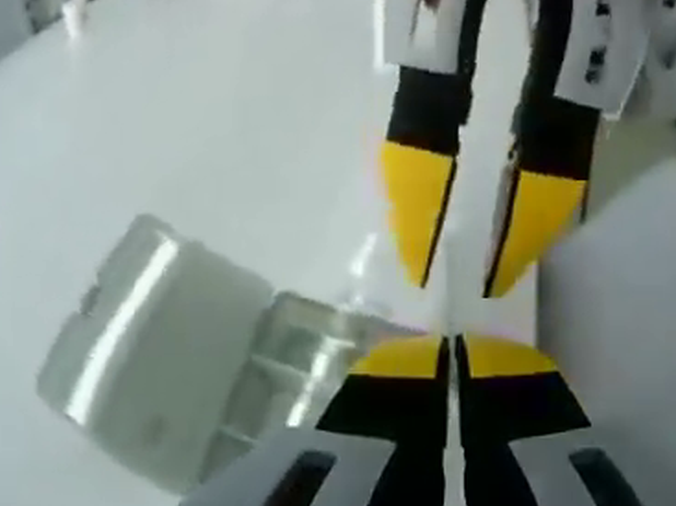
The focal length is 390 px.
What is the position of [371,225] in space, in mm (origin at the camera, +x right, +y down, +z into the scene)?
(31, -26, 366)

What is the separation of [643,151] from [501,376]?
2.287 meters

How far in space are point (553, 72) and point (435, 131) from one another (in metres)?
0.038

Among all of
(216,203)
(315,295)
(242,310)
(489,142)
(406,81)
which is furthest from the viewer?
(489,142)

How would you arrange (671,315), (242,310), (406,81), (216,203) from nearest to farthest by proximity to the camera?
(406,81) < (671,315) < (242,310) < (216,203)

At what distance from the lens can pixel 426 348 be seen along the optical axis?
10.5 centimetres

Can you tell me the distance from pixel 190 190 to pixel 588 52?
38.5 cm

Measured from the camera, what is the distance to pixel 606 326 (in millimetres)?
234

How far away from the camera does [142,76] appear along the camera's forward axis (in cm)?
53.7

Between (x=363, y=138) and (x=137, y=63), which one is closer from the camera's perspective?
(x=363, y=138)

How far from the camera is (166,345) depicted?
241mm

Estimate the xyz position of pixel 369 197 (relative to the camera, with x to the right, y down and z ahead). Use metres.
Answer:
(0.031, -0.055, 0.386)

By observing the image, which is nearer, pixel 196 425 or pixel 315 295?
pixel 196 425

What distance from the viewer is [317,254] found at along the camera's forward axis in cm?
34.7

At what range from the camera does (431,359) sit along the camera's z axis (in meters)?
0.100

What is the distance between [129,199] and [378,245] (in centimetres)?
27.2

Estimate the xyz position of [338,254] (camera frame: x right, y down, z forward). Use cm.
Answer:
(0.0, 0.2, 34.7)

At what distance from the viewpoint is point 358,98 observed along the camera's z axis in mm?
492

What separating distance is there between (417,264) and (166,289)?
20.1cm

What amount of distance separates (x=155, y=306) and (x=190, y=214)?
144 mm

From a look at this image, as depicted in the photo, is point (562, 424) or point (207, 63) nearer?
point (562, 424)

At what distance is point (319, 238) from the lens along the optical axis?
1.173ft

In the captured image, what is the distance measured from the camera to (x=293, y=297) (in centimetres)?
27.3
